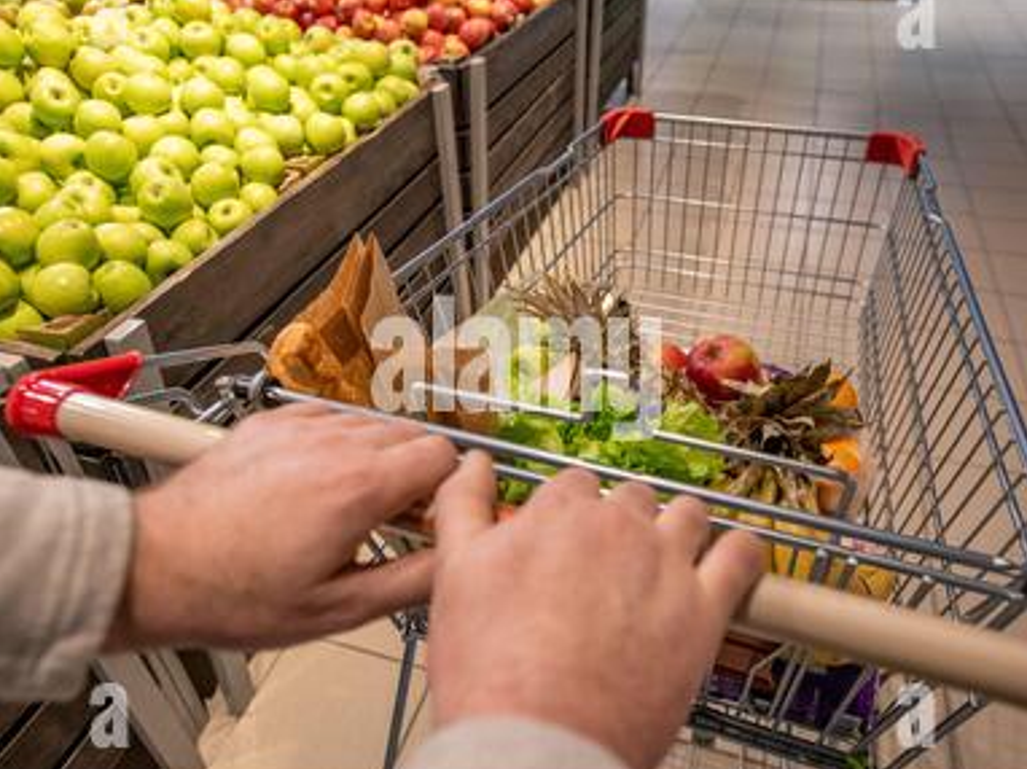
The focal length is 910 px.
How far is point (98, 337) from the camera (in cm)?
86.8
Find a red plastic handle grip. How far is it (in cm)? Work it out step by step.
Location: (60, 385)
Edge pixels: (4, 415), (141, 358)
Apparent size = √((141 - 4)² + (415 - 358)²) = 148 px
Real size ≈ 9.2 cm
Distance from the camera = focal length × real size / apparent size = 910 × 9.2 / 148 = 56.6 cm
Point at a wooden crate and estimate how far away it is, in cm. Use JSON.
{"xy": [283, 243], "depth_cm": 113.3}
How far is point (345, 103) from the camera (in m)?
1.34
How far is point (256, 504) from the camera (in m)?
0.45
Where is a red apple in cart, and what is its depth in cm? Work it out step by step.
Location: (721, 367)
Edge pixels: (686, 372), (759, 358)
Apparent size = √((759 - 686)² + (372 - 358)²) = 74 px
Real size ≈ 7.9 cm
Distance from the camera = focal length × real size / apparent size = 910 × 7.9 / 74 = 97.1 cm
